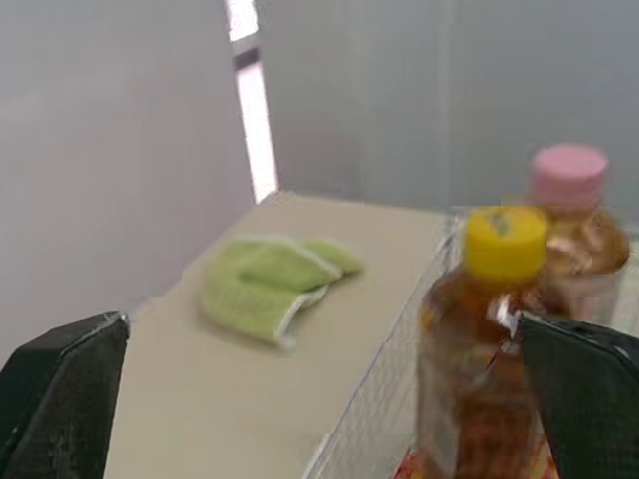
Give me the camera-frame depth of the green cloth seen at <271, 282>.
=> roughly 63.1 centimeters
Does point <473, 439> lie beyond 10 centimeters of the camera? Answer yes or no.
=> yes
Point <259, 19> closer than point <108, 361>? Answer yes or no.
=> no
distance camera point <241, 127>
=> roughly 94.7 centimeters
